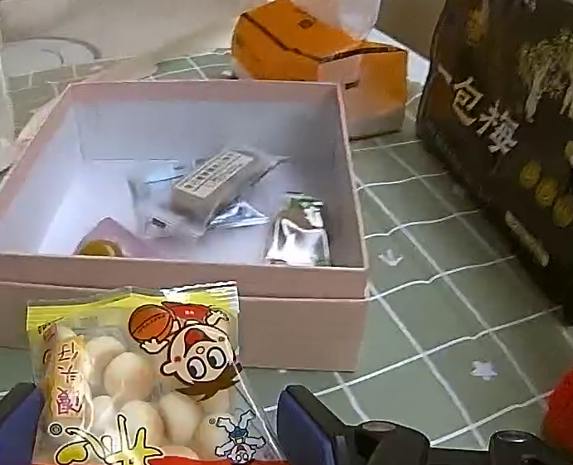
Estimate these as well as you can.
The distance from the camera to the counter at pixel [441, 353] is 31.7 cm.
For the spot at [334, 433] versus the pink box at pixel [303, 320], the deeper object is the pink box at pixel [303, 320].
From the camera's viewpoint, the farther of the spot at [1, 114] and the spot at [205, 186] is the spot at [1, 114].
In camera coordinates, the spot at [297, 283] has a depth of 27.4 cm.
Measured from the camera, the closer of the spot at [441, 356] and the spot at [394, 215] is the spot at [441, 356].
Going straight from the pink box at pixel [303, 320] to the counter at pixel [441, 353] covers 8.5 cm.
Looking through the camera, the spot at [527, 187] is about 36.1 cm away.
